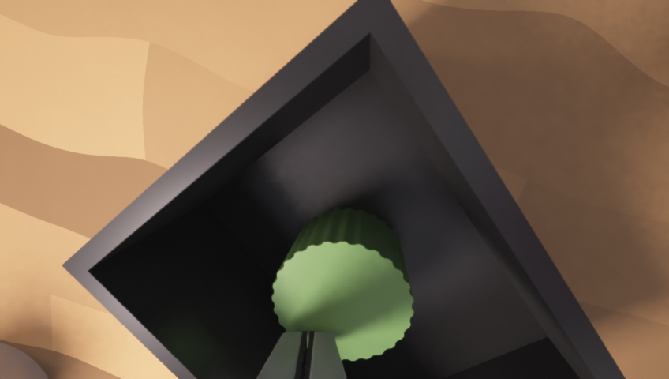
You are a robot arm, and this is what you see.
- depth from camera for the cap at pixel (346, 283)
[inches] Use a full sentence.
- The cap at pixel (346, 283) sits 3.7 in from the camera.
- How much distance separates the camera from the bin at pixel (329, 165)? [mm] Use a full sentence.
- Along the camera's viewing axis, the bin at pixel (329, 165) is 113 mm out.
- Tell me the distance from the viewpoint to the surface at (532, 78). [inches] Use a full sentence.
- Relative to the camera, the surface at (532, 78) sits at a depth of 3.9 in.
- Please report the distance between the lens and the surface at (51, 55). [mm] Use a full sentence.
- The surface at (51, 55) appears at a camera distance of 117 mm.
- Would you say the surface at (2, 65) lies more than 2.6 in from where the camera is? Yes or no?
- yes
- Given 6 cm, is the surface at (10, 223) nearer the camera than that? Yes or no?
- no
